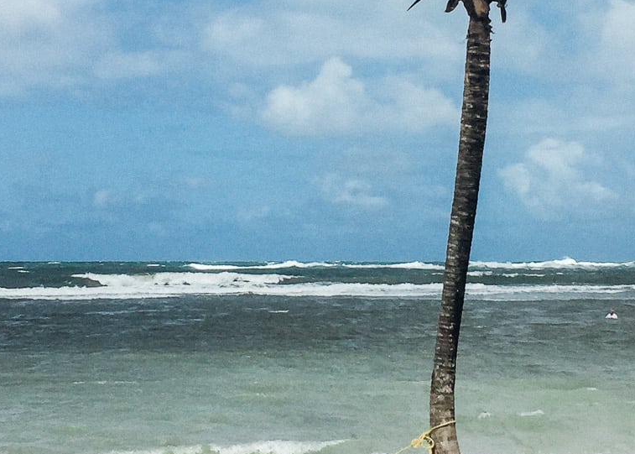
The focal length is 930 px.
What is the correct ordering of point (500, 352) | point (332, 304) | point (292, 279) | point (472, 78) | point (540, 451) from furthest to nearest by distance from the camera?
point (292, 279) → point (332, 304) → point (500, 352) → point (540, 451) → point (472, 78)

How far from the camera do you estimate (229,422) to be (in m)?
15.5

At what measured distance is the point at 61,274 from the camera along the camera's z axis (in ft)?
264

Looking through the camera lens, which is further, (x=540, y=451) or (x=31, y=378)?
(x=31, y=378)

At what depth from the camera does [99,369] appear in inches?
875

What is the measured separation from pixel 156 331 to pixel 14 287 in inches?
1327

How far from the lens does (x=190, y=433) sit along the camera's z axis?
14.6 meters

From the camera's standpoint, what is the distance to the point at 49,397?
18.1 m

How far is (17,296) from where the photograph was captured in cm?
5359

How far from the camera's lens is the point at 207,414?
53.2 feet

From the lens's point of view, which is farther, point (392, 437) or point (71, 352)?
point (71, 352)

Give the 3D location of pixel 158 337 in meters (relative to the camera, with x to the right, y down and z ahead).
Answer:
(-4.95, 3.44, 30.26)

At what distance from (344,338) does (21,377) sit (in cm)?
1112

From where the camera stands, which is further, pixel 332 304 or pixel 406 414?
pixel 332 304

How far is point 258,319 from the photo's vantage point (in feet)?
124

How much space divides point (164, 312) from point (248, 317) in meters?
5.15

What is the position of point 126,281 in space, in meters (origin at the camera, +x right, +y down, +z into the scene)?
(-13.28, 3.71, 66.98)

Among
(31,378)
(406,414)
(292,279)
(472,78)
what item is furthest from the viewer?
(292,279)

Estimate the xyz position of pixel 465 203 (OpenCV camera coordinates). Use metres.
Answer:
(1.32, -0.21, 8.20)

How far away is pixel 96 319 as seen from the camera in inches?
1489

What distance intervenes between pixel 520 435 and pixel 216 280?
181 ft

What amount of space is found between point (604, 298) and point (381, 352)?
103 ft

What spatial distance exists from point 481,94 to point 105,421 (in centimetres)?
983
